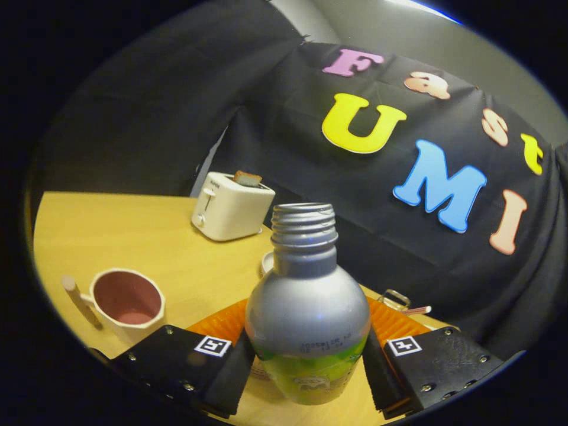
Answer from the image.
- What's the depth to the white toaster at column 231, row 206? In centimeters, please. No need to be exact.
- about 47 centimeters
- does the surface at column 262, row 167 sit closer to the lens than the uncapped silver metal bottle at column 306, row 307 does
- no
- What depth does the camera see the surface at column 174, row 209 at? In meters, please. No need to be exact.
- about 0.57 meters
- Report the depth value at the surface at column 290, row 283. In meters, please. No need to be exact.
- about 0.08 meters
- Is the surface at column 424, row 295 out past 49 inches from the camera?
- no
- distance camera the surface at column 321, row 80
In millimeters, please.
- about 725 millimeters
